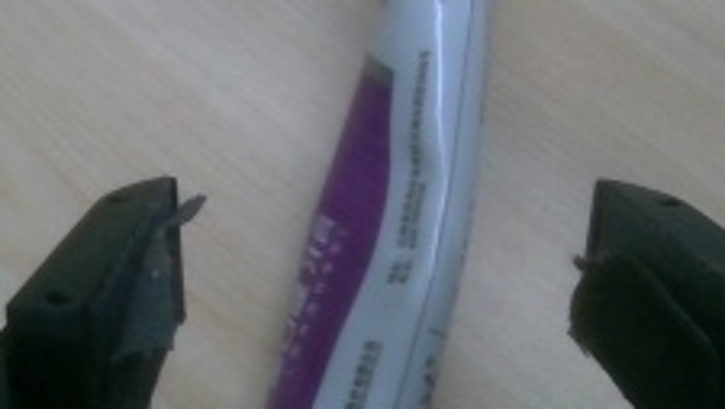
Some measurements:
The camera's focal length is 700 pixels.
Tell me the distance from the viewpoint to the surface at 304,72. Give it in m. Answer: 0.171 m
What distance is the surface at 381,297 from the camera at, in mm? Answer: 128 mm
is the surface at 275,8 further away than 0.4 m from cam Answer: no
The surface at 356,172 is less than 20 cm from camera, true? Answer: yes
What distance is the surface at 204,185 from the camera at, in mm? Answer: 162 mm
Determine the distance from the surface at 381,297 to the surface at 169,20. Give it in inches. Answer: 3.6 in
